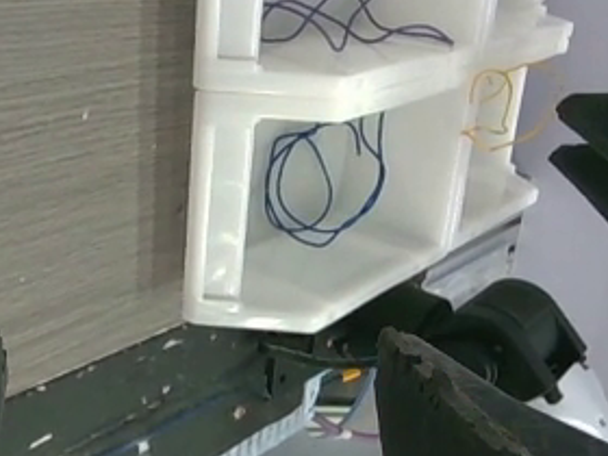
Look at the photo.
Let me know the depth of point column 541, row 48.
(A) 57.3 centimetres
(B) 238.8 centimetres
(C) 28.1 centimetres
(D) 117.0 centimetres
A
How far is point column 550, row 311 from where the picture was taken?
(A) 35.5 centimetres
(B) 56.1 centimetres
B
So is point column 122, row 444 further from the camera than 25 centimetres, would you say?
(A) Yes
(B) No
A
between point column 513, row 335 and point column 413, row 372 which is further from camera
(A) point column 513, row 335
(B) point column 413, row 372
A
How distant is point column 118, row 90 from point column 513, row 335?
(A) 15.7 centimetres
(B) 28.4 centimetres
B
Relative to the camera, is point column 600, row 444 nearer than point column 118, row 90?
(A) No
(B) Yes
B
